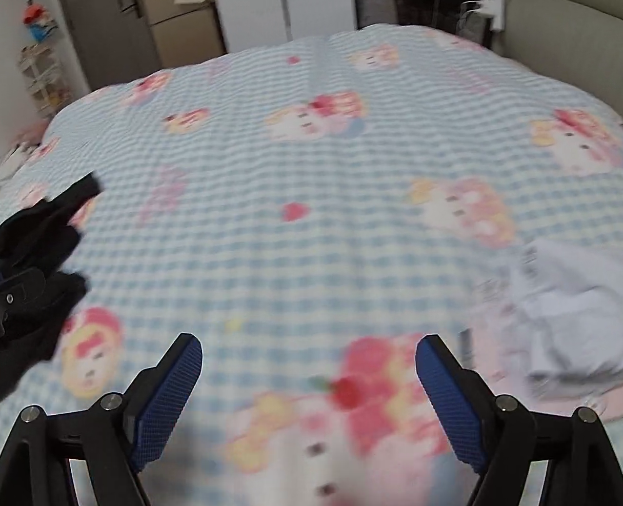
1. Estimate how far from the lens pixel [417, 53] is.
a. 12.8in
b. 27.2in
b
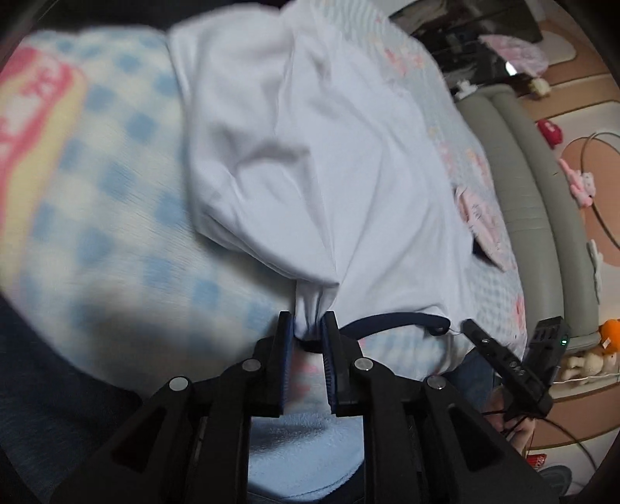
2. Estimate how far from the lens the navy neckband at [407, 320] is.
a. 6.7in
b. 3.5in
a
